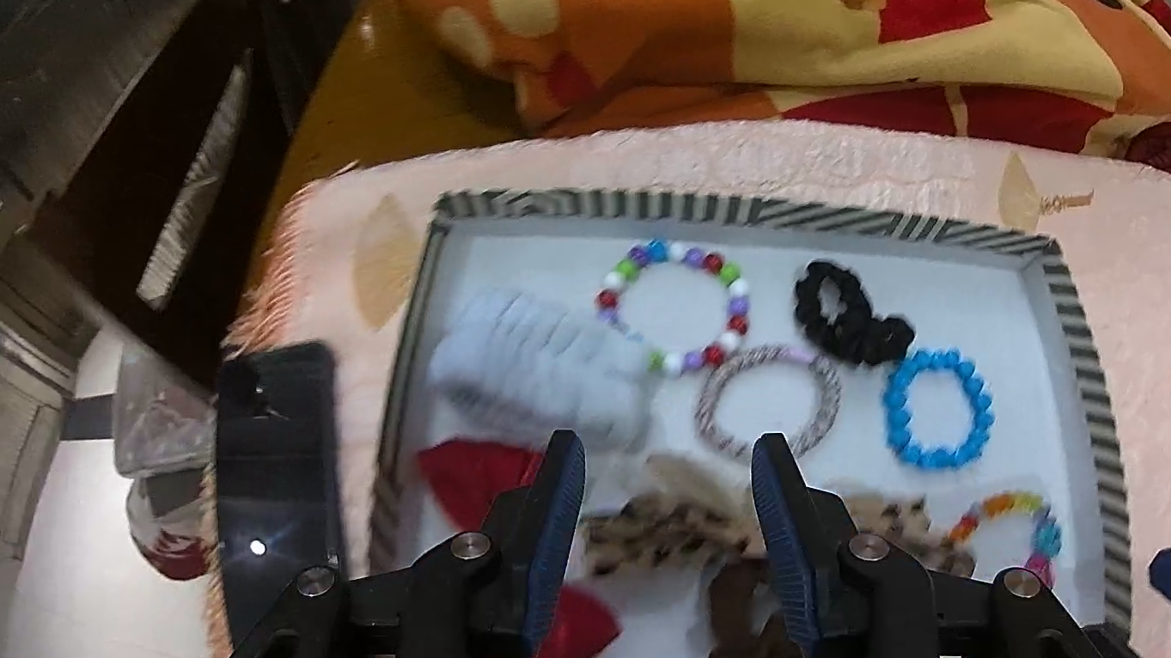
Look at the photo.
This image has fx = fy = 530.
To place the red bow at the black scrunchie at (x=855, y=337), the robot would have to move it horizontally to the right in the image.
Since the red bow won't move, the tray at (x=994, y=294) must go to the left in the image to meet it.
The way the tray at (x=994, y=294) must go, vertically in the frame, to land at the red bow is down.
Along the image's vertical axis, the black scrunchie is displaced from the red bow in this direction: up.
